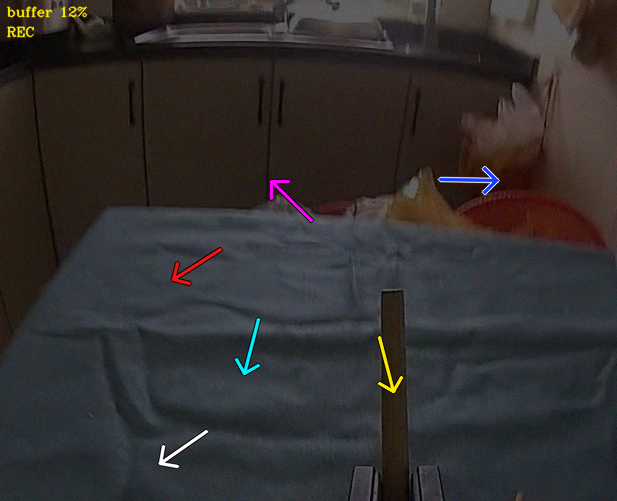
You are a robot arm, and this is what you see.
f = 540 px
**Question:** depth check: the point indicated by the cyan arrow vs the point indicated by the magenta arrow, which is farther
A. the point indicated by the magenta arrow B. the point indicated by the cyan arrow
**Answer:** A

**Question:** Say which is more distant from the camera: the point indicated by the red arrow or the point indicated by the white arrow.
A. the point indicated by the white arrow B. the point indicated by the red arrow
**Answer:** B

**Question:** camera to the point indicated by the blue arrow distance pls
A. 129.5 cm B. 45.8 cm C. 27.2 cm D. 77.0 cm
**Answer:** A

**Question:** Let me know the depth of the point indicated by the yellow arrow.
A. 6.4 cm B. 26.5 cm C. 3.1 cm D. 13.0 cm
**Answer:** D

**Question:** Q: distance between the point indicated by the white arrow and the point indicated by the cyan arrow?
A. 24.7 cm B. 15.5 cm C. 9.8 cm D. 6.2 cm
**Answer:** C

